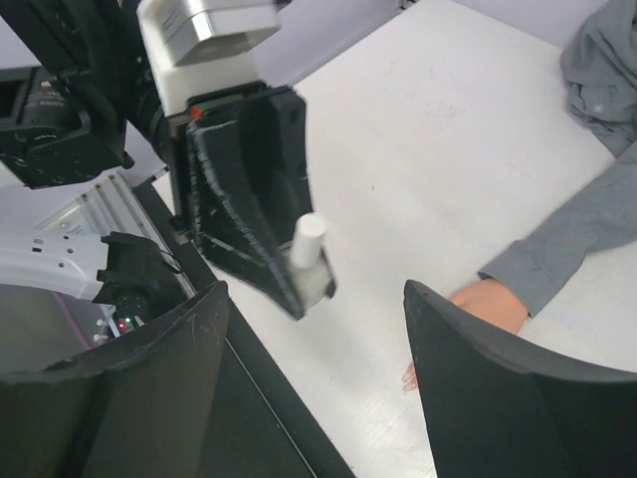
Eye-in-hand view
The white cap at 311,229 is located 0.06 m from the end effector's fingertips.
